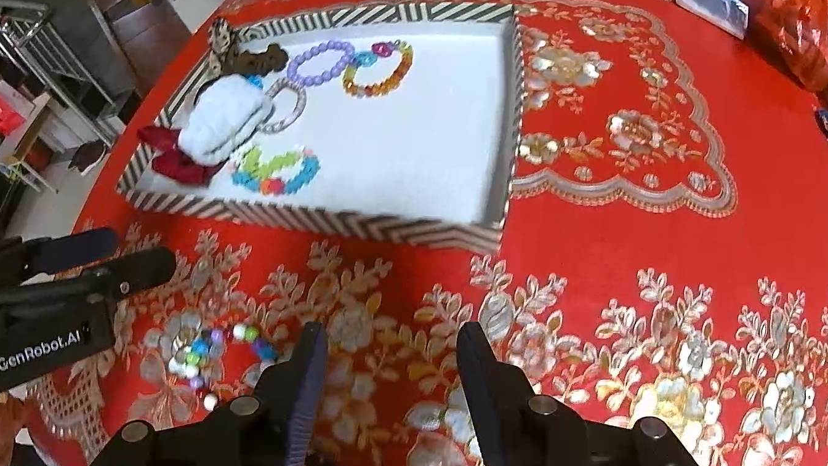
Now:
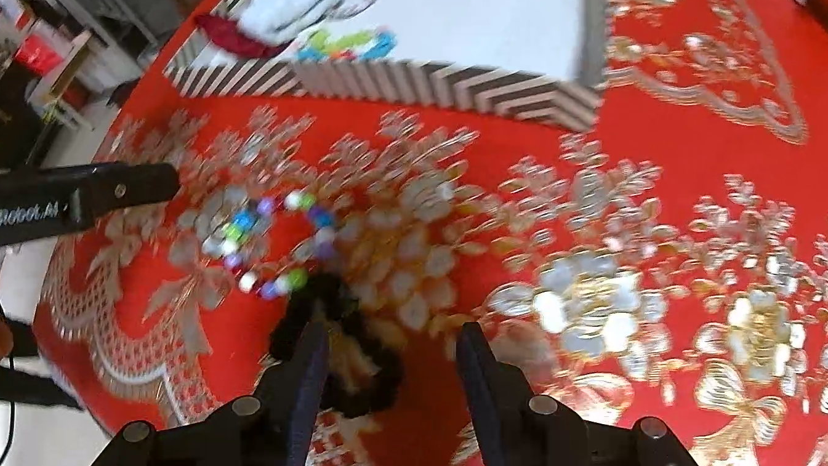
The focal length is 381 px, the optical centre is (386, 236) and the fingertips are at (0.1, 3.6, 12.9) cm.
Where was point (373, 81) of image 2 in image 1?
[298, 221]
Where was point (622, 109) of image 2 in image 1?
[532, 221]
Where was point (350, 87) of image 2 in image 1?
[279, 222]
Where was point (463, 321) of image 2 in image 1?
[384, 435]
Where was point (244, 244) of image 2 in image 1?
[203, 367]
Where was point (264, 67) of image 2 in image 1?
[203, 201]
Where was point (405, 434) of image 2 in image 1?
out of view
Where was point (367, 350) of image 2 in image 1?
[309, 463]
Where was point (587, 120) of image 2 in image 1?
[491, 247]
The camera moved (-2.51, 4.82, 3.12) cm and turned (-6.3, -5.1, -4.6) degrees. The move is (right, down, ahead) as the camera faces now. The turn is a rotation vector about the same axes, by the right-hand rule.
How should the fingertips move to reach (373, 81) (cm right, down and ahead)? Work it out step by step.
Match in image 1: (298, 221)
Lens distortion: too large to triangulate
Depth: about 20.3 cm
Right of the camera: about -0.7 cm
Down from the camera: about -8.8 cm
From the fingertips = (right, down, depth) - fingertips = (-0.7, -8.8, 20.3) - (0.1, 3.6, 12.9) = (-0.8, -12.4, 7.4) cm
Between the fingers? no
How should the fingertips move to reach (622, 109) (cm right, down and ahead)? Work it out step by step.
Match in image 1: (532, 221)
Lens distortion: too large to triangulate
Depth: about 17.9 cm
Right of the camera: about 13.5 cm
Down from the camera: about -7.3 cm
From the fingertips = (right, down, depth) - fingertips = (13.5, -7.3, 17.9) - (0.1, 3.6, 12.9) = (13.4, -10.9, 5.0) cm
Between the fingers? no
